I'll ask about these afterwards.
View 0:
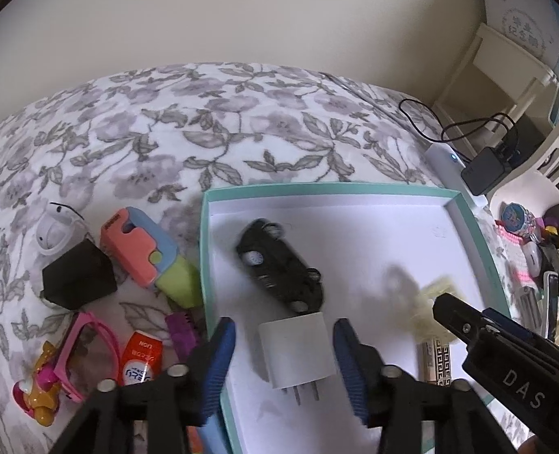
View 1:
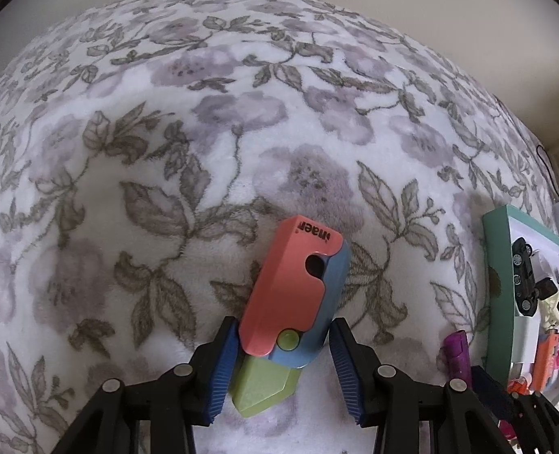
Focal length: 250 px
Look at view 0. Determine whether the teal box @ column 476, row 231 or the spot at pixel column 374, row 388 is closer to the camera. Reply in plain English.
Should be the spot at pixel column 374, row 388.
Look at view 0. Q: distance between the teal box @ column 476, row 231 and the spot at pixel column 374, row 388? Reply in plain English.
About 10.3 inches.
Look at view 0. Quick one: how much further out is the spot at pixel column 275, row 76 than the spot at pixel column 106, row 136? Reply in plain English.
Estimated 4.7 inches.
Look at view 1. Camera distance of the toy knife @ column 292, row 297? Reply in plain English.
It's 4.1 inches away.
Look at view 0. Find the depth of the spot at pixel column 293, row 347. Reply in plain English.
Somewhere near 5.2 inches.
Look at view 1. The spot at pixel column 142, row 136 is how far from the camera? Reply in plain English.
Looks like 5.7 inches.
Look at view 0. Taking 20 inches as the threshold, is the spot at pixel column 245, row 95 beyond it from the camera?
No.
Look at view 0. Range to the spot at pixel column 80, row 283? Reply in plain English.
Roughly 4.9 inches from the viewpoint.
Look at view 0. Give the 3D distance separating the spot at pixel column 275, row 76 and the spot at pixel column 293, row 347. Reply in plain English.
approx 15.3 inches
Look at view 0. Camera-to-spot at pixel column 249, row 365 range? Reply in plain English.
Roughly 5.7 inches.
